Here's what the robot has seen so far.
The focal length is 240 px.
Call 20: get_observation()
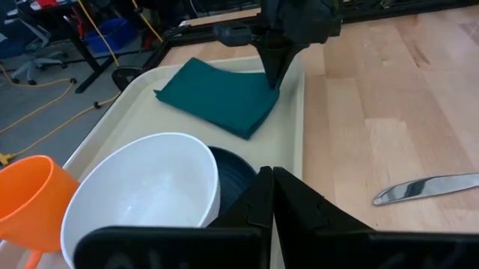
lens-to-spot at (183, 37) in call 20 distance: 647 mm
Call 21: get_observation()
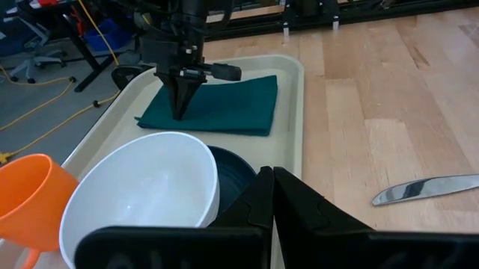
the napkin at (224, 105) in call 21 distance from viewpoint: 403 mm
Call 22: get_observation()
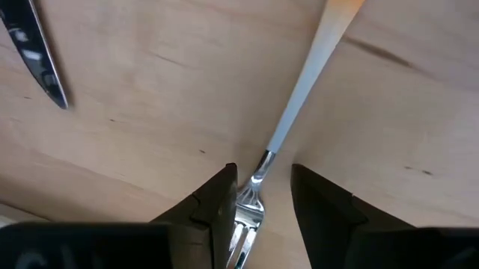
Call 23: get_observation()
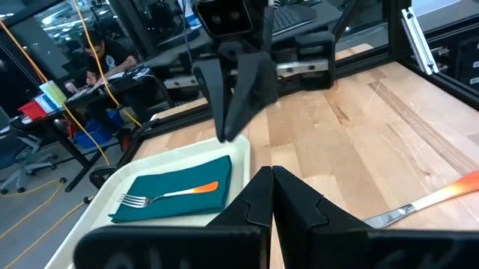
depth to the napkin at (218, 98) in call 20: 422 mm
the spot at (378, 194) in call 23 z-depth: 317 mm
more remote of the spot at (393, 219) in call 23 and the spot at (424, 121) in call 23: The spot at (424, 121) in call 23
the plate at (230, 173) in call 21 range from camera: 292 mm
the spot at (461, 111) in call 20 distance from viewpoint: 306 mm
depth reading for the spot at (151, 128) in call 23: 746 mm
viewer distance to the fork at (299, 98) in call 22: 92 mm
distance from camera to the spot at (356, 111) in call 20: 346 mm
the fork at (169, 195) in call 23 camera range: 454 mm
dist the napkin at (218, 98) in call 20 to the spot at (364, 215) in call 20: 284 mm
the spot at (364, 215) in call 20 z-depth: 245 mm
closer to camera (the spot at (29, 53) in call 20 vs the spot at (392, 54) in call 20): The spot at (392, 54) in call 20
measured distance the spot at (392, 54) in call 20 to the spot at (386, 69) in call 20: 45 mm
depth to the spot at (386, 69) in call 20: 396 mm
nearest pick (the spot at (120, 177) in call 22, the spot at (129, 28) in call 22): The spot at (129, 28) in call 22
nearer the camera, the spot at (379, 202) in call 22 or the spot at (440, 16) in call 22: The spot at (440, 16) in call 22
